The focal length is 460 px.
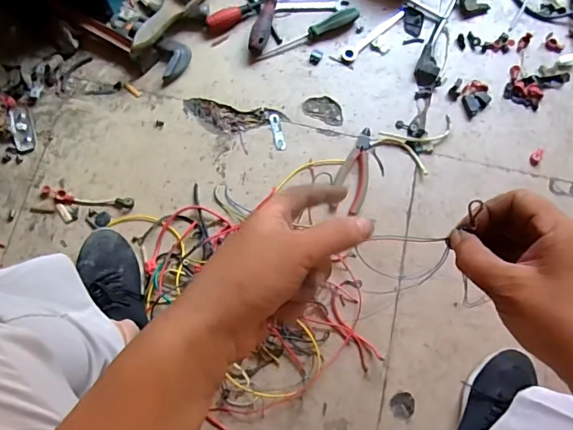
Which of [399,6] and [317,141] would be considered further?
[399,6]

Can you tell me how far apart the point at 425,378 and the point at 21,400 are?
54.9 cm

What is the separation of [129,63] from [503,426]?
771mm

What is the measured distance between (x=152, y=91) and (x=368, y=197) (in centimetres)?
40.5

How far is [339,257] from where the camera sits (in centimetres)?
70.5

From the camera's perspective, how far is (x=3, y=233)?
2.306 ft

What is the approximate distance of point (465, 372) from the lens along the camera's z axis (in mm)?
676

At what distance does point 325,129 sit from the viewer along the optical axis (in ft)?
2.531

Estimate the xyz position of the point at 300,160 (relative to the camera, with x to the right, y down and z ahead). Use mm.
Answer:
(24, -90, 751)

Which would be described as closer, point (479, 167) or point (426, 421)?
point (426, 421)

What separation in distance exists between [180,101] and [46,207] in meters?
0.275

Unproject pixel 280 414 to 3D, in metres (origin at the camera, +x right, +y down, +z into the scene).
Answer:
(-0.008, 0.284, 0.651)

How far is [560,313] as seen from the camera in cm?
24.9

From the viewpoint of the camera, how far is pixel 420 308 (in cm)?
70.7

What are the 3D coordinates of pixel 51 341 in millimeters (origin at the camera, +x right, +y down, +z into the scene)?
(-181, 97, 351)

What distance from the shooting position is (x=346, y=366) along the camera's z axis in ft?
2.195

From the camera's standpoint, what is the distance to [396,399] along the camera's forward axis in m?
0.663

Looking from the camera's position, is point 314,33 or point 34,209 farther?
point 314,33

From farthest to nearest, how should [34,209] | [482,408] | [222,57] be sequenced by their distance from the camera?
1. [222,57]
2. [34,209]
3. [482,408]

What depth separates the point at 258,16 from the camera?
81.4cm

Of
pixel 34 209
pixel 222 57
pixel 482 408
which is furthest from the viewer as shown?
pixel 222 57

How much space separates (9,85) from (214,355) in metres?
0.718

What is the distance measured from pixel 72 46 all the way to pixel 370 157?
1.774 feet
